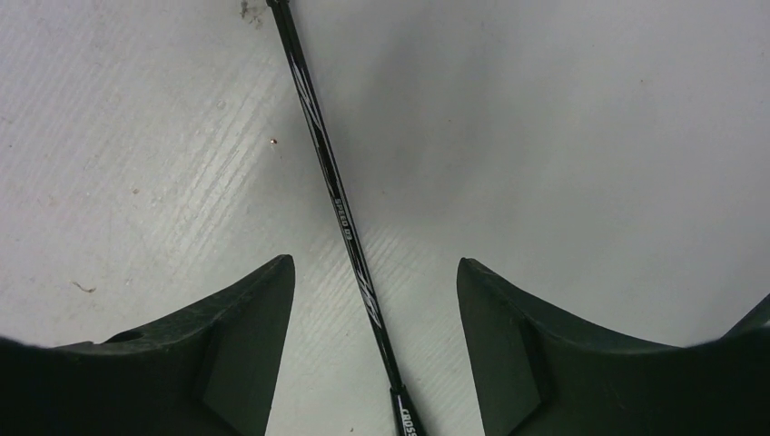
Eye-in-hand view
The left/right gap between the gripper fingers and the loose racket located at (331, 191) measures 2.0 centimetres to the left.
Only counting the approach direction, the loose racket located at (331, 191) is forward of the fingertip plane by 4.2 centimetres.
